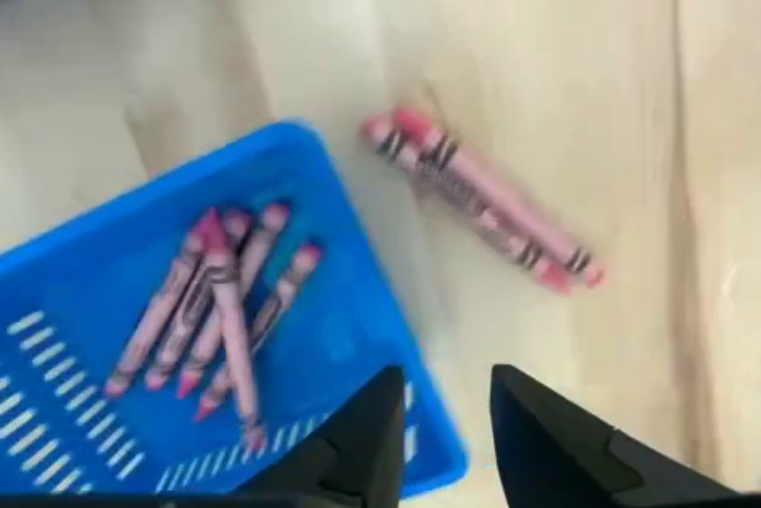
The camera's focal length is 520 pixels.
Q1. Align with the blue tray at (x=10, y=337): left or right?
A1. Left

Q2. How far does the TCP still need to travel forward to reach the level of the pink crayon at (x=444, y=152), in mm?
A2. 83 millimeters

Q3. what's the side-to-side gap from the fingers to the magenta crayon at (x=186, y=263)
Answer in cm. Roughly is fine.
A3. Left 9 centimeters

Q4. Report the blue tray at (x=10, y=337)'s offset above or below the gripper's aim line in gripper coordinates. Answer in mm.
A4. Down 25 millimeters

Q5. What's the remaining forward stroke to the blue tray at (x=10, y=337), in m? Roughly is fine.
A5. 0.07 meters

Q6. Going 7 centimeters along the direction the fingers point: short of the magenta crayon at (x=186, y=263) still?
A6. Yes

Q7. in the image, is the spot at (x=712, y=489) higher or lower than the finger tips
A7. Lower

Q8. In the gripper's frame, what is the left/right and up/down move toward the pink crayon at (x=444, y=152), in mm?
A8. Right 3 millimeters and up 38 millimeters

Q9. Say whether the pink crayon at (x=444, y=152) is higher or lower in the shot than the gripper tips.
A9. Higher

